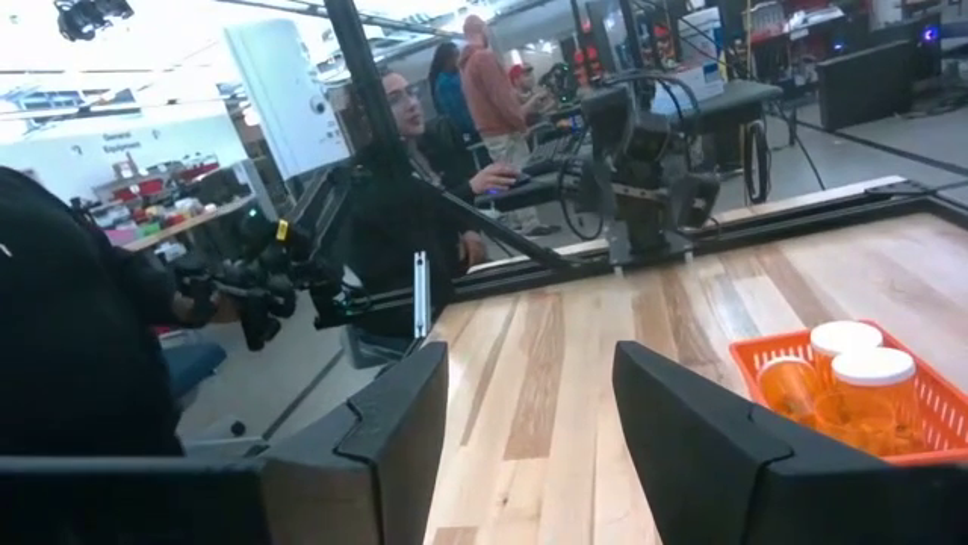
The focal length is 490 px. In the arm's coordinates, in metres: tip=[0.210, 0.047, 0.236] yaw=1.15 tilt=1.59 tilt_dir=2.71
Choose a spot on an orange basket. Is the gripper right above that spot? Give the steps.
Orange basket: at (943, 401)
Spot straight below the gripper: below the image
Gap right in the image ≈ 0.247 m
Gap up in the image ≈ 0.176 m
Image right, in the arm's axes = (cos(yaw), sin(yaw)) = (cos(1.15), sin(1.15)) = (0.408, 0.913)
Image up, in the arm's axes = (-sin(yaw), cos(yaw)) = (-0.913, 0.408)
Move = gap right × image right + gap up × image up = 0.247 × (0.408, 0.913) + 0.176 × (-0.913, 0.408) = (-0.060, 0.297) m
New position = tip + move = (0.210, 0.047) + (-0.060, 0.297) = (0.150, 0.344) m
Distance to move = √((-0.060)² + 0.297²) = 0.303 m
Lined up (within 0.02 m)? 0.303 ≥ 0.02, so no
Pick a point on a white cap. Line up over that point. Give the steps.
White cap: at (874, 365)
Spot straight below the gripper: below the image
Gap right in the image ≈ 0.216 m
Gap up in the image ≈ 0.193 m
Image right, in the arm's axes = (cos(yaw), sin(yaw)) = (cos(1.15), sin(1.15)) = (0.408, 0.913)
Image up, in the arm's axes = (-sin(yaw), cos(yaw)) = (-0.913, 0.408)
Move = gap right × image right + gap up × image up = 0.216 × (0.408, 0.913) + 0.193 × (-0.913, 0.408) = (-0.088, 0.276) m
New position = tip + move = (0.210, 0.047) + (-0.088, 0.276) = (0.122, 0.323) m
Distance to move = √((-0.088)² + 0.276²) = 0.290 m
Lined up already (within 0.02 m)? 0.290 ≥ 0.02, so no
